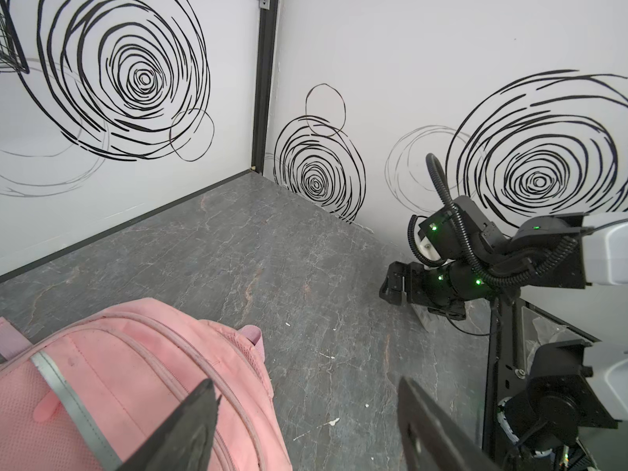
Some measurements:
### If this photo were mirrored side-to-side, on which side of centre would the bag at (x=72, y=404) be: left or right? Format: JSON
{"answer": "right"}

### If you push the bag at (x=72, y=404) toward the centre of the photo, on which side of it are you, right or left? Format: JSON
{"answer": "left"}

### Suppose a toy car drives from the grey strip at (x=97, y=444) straight to the photo's right side. Does it have to cross the middle of the photo? Format: JSON
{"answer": "yes"}

### To approach the grey strip at (x=97, y=444), should a gripper at the image's centre head left or right in the picture? Format: JSON
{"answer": "left"}

